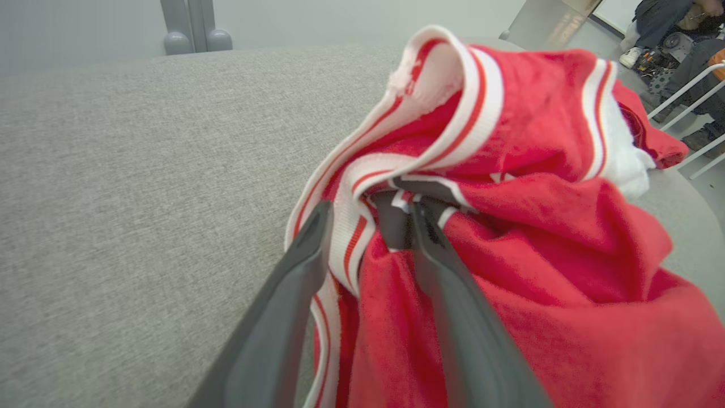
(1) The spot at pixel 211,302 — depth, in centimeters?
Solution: 11.8 centimeters
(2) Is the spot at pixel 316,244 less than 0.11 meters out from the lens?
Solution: yes
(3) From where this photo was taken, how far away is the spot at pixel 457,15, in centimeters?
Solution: 78.1 centimeters
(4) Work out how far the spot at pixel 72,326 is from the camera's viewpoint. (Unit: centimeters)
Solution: 9.9 centimeters
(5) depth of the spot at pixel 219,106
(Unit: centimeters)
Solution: 19.1 centimeters
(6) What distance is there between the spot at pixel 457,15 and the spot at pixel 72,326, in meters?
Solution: 0.966 meters
